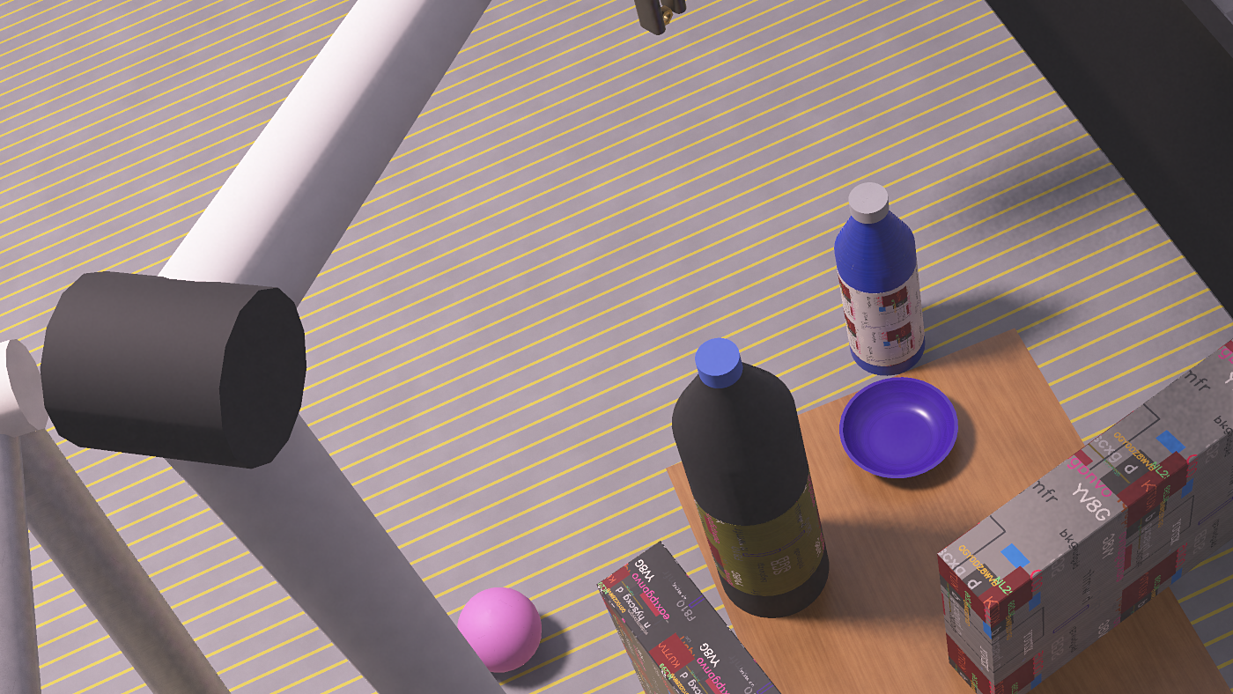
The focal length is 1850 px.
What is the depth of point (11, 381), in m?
1.07
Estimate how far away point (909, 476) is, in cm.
148.2
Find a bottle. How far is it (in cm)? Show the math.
Pixel: (751, 483)
Endpoints: (692, 490), (808, 464)
Apparent size = √((808 - 692)² + (490 - 464)²) = 119 px
Real size ≈ 8.5 cm
Depth = focal length × real size / apparent size = 1850 × 8.5 / 119 = 132.1 cm
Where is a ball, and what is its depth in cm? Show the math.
Pixel: (501, 628)
Endpoints: (478, 592), (528, 660)
Apparent size = √((528 - 478)² + (660 - 592)²) = 84 px
Real size ≈ 6.5 cm
Depth = focal length × real size / apparent size = 1850 × 6.5 / 84 = 143.2 cm
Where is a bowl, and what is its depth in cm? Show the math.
Pixel: (898, 427)
Endpoints: (839, 427), (957, 427)
Apparent size = 957 - 839 = 118 px
Real size ≈ 9.5 cm
Depth = focal length × real size / apparent size = 1850 × 9.5 / 118 = 148.9 cm
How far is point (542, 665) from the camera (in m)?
1.48
